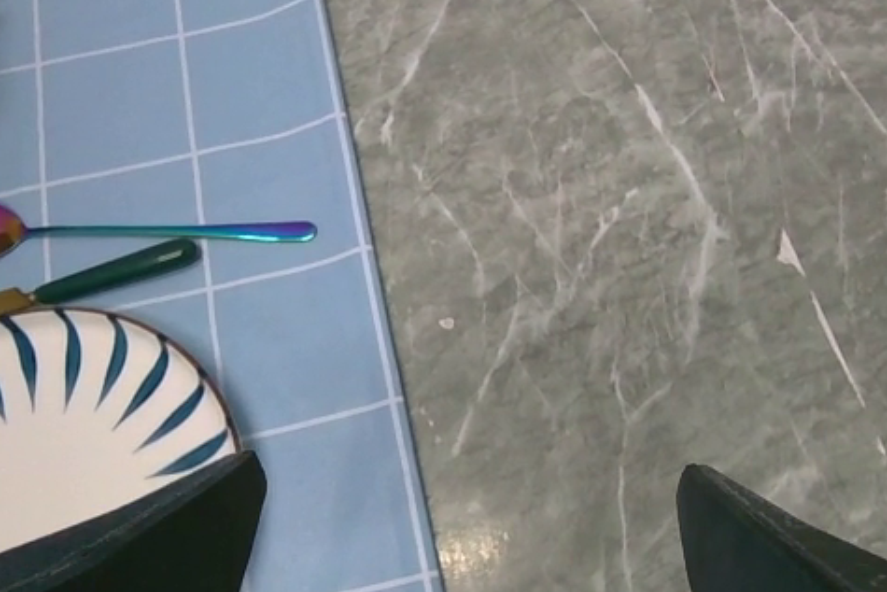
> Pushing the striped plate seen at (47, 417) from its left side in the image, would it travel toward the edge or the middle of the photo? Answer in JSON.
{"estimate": "the middle"}
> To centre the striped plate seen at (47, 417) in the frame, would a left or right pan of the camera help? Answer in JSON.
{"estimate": "left"}
